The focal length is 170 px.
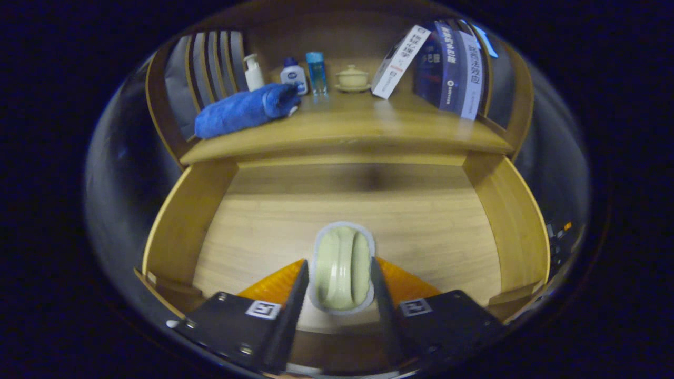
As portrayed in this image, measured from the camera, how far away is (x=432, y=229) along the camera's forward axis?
0.223 m

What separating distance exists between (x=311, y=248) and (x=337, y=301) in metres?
0.094

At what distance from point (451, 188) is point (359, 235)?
21.1cm

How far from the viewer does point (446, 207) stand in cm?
24.6

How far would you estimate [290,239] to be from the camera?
23.1cm

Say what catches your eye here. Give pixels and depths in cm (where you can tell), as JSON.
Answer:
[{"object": "clear blue bottle", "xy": [316, 72]}, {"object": "small lidded pot", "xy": [352, 79], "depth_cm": 29.5}, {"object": "white pump bottle", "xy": [254, 73]}, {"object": "scrub brush", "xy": [342, 248], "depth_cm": 17.8}, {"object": "wooden drawer", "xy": [181, 226]}, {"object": "blue cap", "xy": [290, 62]}]

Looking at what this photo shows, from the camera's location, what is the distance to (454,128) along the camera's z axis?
0.195 m

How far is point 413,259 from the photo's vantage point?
19.6cm

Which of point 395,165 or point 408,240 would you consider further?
point 395,165

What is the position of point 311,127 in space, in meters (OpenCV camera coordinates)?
(-0.037, -0.101, 0.201)

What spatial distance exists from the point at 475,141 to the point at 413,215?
0.157 metres

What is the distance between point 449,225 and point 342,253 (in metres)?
0.175

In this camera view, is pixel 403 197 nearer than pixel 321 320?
No

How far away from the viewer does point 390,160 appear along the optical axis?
0.320m

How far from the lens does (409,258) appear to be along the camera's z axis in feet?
0.648

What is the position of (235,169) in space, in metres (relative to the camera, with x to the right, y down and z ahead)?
(-0.235, -0.070, 0.330)

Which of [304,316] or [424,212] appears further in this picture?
[424,212]

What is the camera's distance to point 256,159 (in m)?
0.327
